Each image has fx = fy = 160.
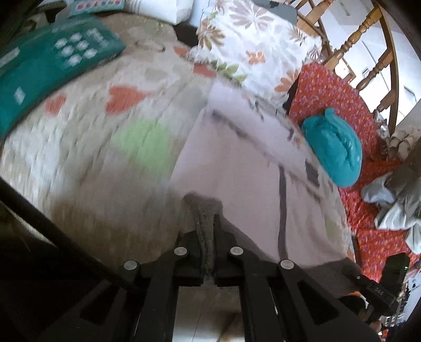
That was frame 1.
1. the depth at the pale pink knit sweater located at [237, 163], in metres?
around 0.28m
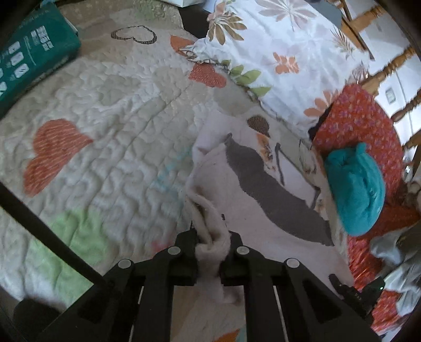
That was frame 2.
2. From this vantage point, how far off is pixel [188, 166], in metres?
around 0.20m
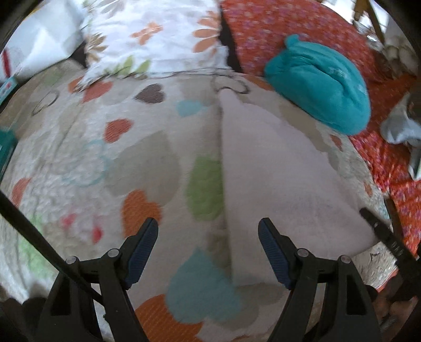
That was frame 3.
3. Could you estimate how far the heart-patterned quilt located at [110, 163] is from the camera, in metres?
around 0.21m
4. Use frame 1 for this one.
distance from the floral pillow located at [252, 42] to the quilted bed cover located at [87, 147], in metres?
around 0.58m
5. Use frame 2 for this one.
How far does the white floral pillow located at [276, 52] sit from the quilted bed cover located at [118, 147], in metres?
around 0.38m
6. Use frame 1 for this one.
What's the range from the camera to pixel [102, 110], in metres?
around 0.19m
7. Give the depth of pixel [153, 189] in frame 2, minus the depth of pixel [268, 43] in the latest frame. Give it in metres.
-0.19m
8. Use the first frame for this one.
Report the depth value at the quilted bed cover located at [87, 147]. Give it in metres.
around 0.16m
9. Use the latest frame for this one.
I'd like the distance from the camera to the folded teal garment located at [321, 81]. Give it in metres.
around 0.28m
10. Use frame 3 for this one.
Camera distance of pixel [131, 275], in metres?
around 0.06m
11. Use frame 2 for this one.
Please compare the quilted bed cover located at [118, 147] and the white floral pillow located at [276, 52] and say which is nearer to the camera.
the quilted bed cover
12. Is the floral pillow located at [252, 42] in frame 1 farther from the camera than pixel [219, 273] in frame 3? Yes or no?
yes
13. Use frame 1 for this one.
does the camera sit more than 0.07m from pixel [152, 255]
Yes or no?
yes
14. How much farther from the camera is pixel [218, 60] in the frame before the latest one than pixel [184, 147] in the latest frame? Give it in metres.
0.06m
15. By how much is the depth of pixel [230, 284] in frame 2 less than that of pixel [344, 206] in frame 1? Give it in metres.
0.49m
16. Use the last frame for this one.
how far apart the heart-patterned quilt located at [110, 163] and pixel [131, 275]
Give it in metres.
around 0.20m
